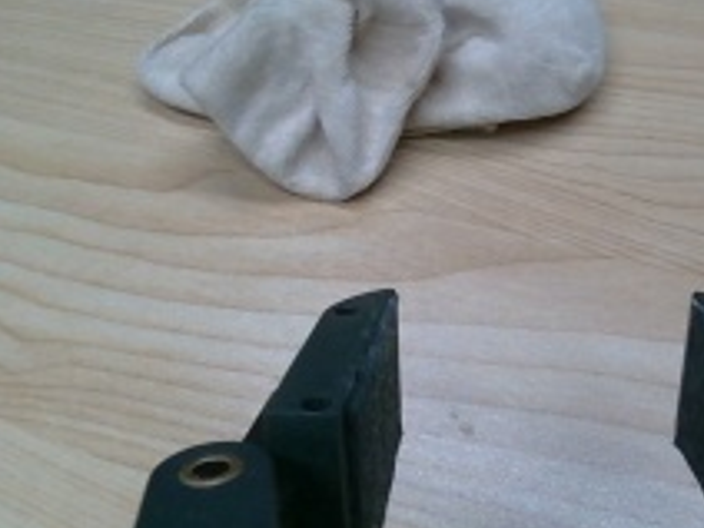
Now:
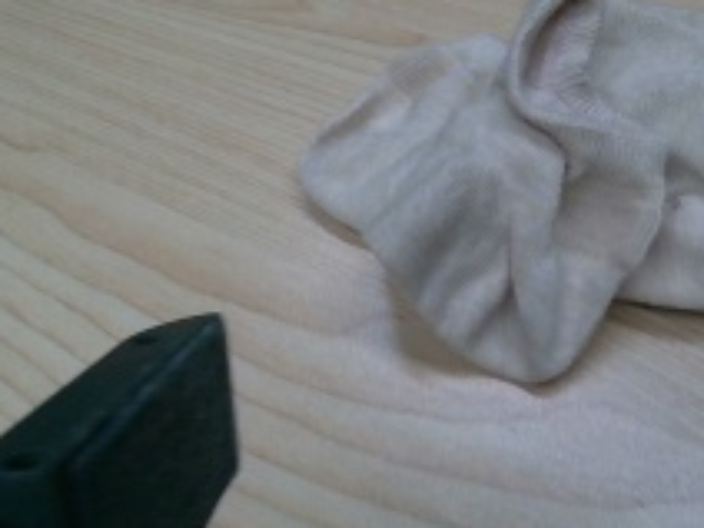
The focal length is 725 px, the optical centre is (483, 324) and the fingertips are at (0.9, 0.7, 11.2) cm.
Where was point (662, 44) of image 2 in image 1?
out of view
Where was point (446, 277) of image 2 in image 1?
[259, 114]
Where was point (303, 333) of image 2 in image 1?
[140, 193]
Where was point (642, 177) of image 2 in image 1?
[422, 15]
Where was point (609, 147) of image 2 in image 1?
out of view
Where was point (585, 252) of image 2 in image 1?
[384, 89]
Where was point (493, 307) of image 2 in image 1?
[304, 137]
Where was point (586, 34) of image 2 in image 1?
out of view
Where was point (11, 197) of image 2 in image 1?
out of view
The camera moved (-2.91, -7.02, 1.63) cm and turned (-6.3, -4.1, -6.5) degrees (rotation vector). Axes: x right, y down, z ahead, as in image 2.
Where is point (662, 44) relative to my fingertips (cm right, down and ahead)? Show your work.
Match in image 1: out of view, so can't triangulate
Depth ≈ 19.2 cm
Right of the camera = (x - centre x) · depth / focal length = (662 - 483) · 19.2 / 725 = 4.7 cm
Down from the camera = (y - centre y) · depth / focal length = (44 - 324) · 19.2 / 725 = -7.4 cm
From the fingertips = (right, down, depth) - fingertips = (4.7, -7.4, 19.2) - (0.9, 0.7, 11.2) = (3.8, -8.1, 8.0) cm
Would the fingertips close on that exact spot? no
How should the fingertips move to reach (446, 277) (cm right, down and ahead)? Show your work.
Match in image 1: (259, 114)
Lens distortion: small
Without the rotation = (259, 114) rotated by (6.3, 4.1, 6.5) degrees = (337, 7)
Disparity in y = 7 - 277 = -270 px
Pixels from centre = 7 - 324 = -317 px
Depth = (focal length · move down - pixels from centre · move ahead) / disparity = (725 · (-7.02) - (-317) · 1.63) / (-270) = (-5089.5 - (-516.71)) / (-270) = -4572.79 / (-270) = 16.9 cm
Right of the camera = (x - centre x) · depth / focal length = (446 - 483) · 16.9 / 725 = -0.9 cm
Down from the camera = (y - centre y) · depth / focal length = (277 - 324) · 16.9 / 725 = -1.1 cm
From the fingertips = (right, down, depth) - fingertips = (-0.9, -1.1, 16.9) - (0.9, 0.7, 11.2) = (-1.8, -1.8, 5.7) cm
Would the fingertips close on that exact spot? no
